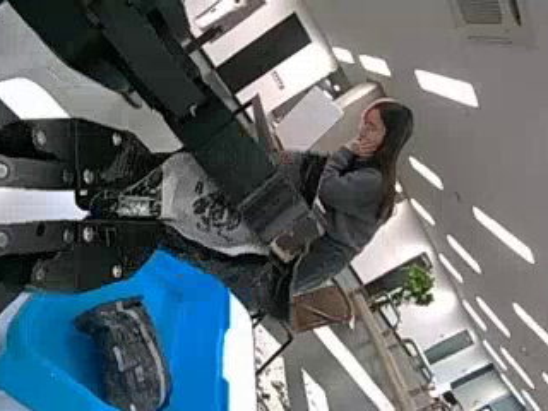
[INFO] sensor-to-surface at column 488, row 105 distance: 3.63 meters
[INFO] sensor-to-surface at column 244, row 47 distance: 7.34 meters
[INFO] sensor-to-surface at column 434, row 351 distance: 8.26 meters
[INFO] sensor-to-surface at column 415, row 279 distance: 7.69 meters
